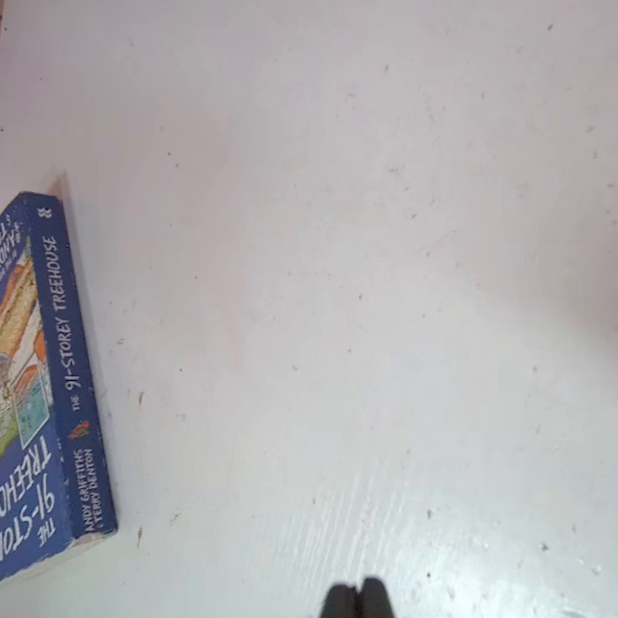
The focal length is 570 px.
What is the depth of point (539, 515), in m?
0.154
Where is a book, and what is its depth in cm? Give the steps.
Location: (21, 405)
Edge pixels: (10, 203), (34, 564)
Span in pixels = √((34 − 10)² + (564 − 203)²) = 362 px
True span ≈ 19.8 cm
Distance = focal length × true span ÷ span in pixels = 570 × 19.8 ÷ 362 = 31.2 cm
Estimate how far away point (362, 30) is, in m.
0.204
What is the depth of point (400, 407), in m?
0.186
